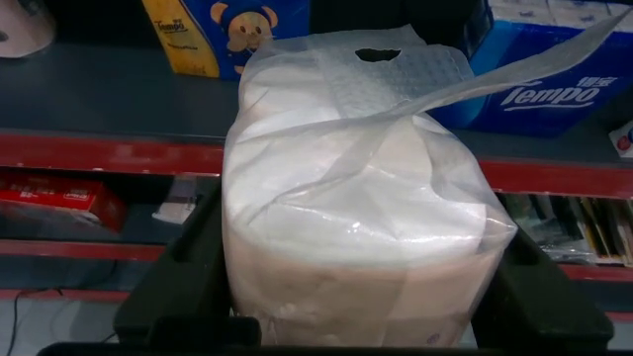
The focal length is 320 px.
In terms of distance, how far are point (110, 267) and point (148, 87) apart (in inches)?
35.06

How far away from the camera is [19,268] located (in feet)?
3.386

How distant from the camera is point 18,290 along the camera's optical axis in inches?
39.80

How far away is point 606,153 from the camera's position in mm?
381

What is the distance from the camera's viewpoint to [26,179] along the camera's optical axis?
0.637 metres

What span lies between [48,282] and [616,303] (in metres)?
1.845

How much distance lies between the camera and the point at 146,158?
1.182 feet

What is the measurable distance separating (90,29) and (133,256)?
50.2 centimetres

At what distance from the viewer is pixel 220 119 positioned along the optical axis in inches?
14.57

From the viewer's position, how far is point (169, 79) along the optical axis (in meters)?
0.395

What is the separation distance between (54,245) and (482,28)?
0.888 m

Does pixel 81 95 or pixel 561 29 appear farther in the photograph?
pixel 81 95

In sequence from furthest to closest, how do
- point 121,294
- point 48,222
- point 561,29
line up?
point 121,294 → point 48,222 → point 561,29

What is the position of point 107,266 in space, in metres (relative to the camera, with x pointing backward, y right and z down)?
(-1.035, -0.670, 0.281)

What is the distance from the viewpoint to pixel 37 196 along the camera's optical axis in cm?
62.5

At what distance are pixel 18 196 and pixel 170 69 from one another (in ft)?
1.582

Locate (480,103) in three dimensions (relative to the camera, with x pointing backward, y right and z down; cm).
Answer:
(-33.3, 17.0, -7.8)

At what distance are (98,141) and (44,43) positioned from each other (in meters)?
0.171

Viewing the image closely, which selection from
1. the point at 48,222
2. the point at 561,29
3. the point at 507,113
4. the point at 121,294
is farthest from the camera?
the point at 121,294

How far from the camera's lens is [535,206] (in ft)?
2.548

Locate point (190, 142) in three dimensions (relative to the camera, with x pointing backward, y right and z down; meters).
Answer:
(-0.353, -0.137, -0.039)

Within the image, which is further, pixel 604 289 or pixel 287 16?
pixel 604 289

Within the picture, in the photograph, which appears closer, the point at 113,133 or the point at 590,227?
the point at 113,133
